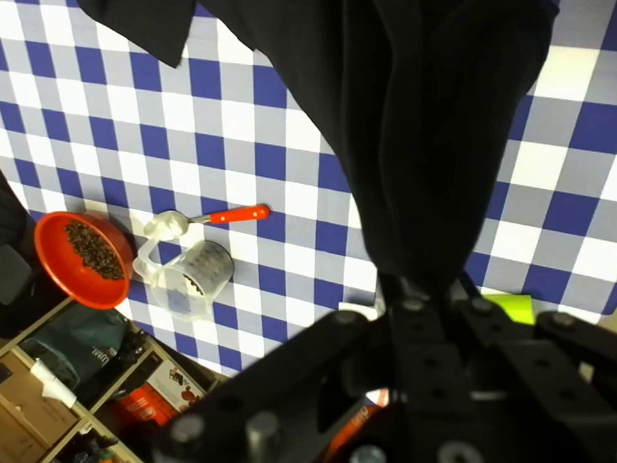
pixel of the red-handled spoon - column 240, row 214
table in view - true
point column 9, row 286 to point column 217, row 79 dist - 36.1in
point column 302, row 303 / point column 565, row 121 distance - 15.2in
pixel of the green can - not found
